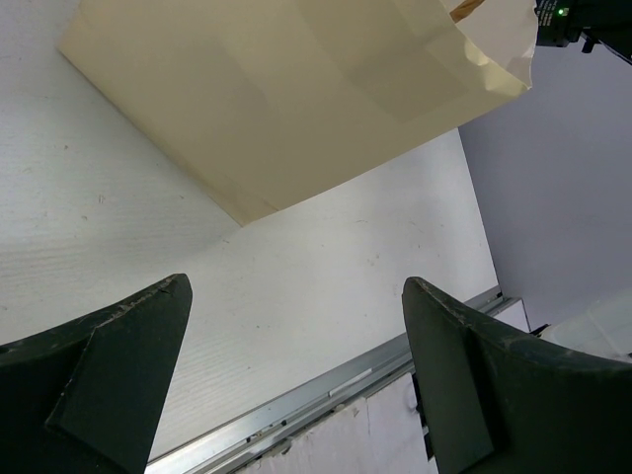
- Would pixel (496, 205) be more than 19 inches from the camera in this shot? Reply YES or NO.
- YES.
- What's the camera's distance to pixel (279, 198)?
- About 12.7 inches.
- Pixel (453, 361) is less than 7 inches from camera, true? Reply YES or NO.
- YES.
- If you stretched a string from pixel (279, 198) straight to pixel (571, 207), how long would it be?
- About 23.6 inches.
- what's the real distance pixel (508, 60) to pixel (496, 205)
- About 23.3 inches.
